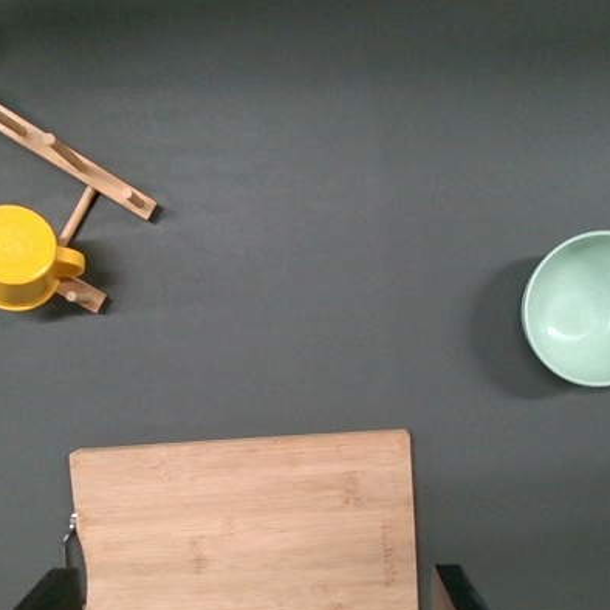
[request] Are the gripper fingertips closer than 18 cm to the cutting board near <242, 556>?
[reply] No.
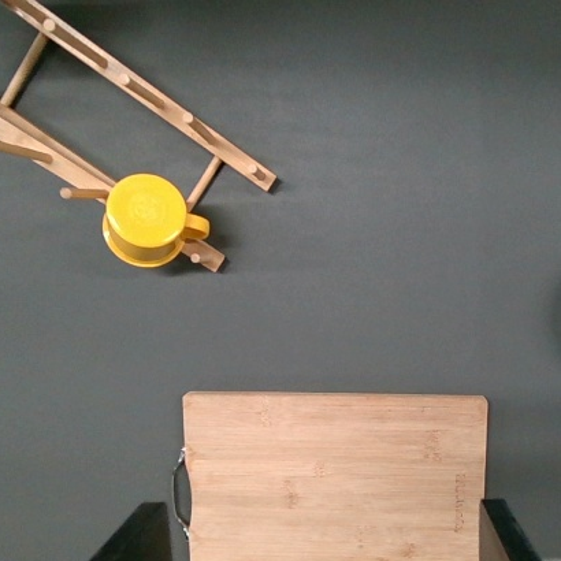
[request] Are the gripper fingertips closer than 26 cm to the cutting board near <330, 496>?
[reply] No.
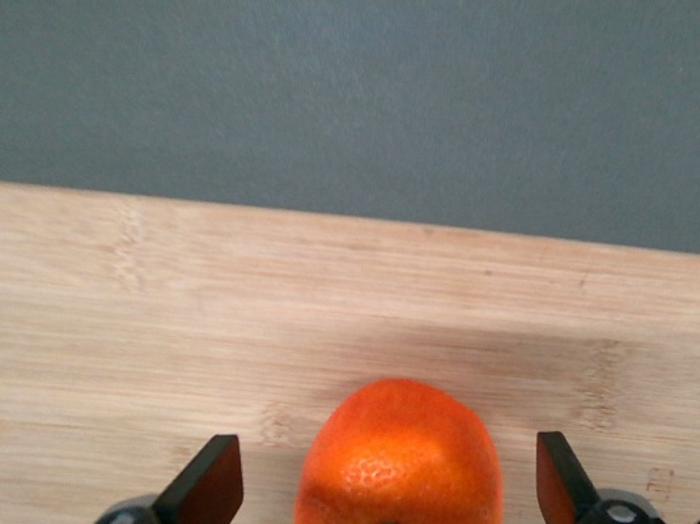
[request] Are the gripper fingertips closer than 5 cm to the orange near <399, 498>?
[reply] Yes.
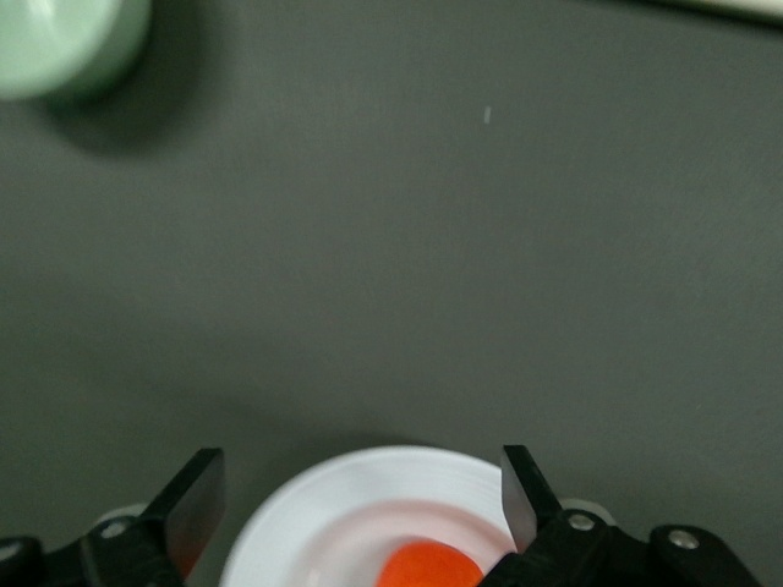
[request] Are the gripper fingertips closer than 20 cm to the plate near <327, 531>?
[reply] Yes.
